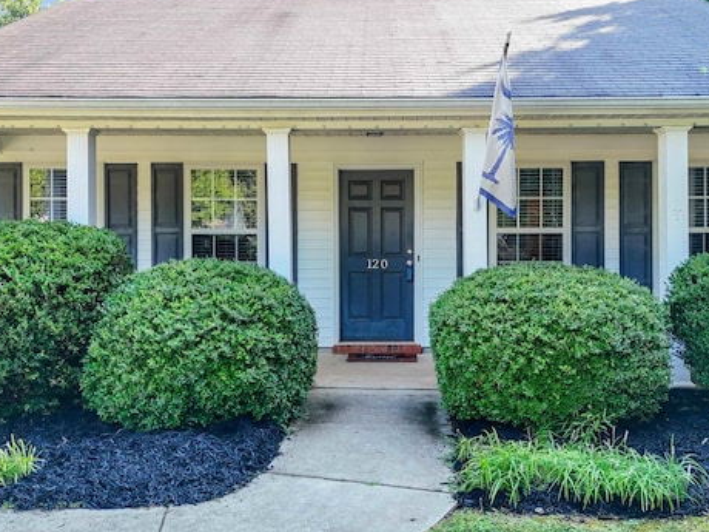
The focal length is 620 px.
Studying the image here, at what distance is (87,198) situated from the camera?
6014 millimetres

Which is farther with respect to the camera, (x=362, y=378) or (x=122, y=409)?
(x=362, y=378)

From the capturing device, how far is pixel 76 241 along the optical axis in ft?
16.3

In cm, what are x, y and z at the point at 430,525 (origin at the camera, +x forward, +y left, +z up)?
(340, -42, -142)

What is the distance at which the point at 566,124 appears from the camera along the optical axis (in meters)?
5.88

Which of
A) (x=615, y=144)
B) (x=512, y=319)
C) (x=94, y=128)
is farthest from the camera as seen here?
(x=615, y=144)

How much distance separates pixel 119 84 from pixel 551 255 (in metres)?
5.19

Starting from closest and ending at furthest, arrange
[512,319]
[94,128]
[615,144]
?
[512,319] < [94,128] < [615,144]

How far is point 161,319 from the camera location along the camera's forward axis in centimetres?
437

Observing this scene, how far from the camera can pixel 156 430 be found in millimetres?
4421

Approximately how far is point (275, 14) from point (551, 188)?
177 inches

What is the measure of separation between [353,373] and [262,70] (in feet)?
10.8

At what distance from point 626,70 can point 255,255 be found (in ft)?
15.4

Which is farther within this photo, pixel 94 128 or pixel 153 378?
pixel 94 128

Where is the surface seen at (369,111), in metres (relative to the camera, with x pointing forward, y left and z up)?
(5.66, -0.14, 1.40)

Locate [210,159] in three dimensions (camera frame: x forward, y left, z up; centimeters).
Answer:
(772, 177, 131)

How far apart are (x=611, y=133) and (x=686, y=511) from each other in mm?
4739

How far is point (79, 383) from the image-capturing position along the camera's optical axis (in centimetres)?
477

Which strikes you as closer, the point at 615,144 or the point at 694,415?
the point at 694,415

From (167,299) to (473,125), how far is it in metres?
3.23

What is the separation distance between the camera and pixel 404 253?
769 centimetres

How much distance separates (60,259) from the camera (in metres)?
4.72

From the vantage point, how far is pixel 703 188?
24.5 feet
